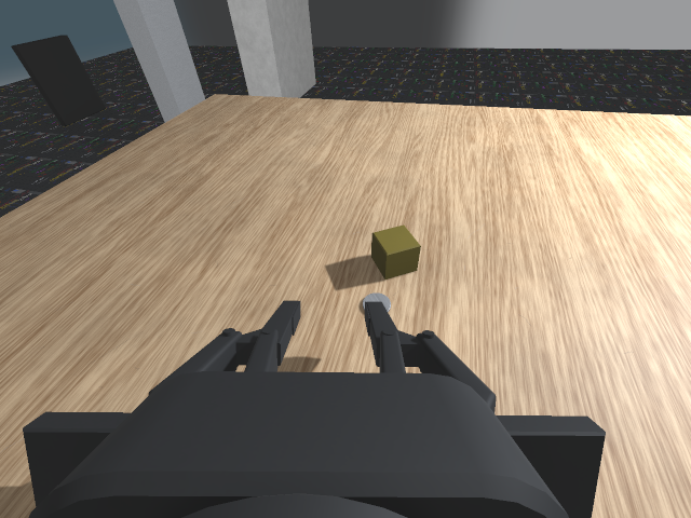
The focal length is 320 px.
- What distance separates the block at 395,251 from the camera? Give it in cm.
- 21.0 cm.
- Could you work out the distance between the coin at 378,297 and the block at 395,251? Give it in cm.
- 3.2 cm.
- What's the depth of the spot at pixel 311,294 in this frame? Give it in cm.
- 21.9 cm.
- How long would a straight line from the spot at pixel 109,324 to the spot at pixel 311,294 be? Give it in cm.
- 13.1 cm.
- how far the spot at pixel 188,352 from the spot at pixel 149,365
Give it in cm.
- 2.1 cm.
